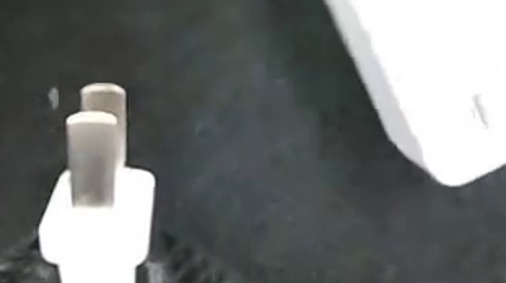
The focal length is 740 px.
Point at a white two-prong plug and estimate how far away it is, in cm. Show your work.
Position in the image: (95, 226)
Edge pixels: (41, 251), (143, 258)
Span in the image = √((143 − 41)² + (258 − 251)²) = 102 px
True span ≈ 1.5 cm
Depth = focal length × true span ÷ span in the image = 740 × 1.5 ÷ 102 = 10.9 cm
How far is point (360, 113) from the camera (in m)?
0.117
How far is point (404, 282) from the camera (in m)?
0.125
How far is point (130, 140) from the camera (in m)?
0.116
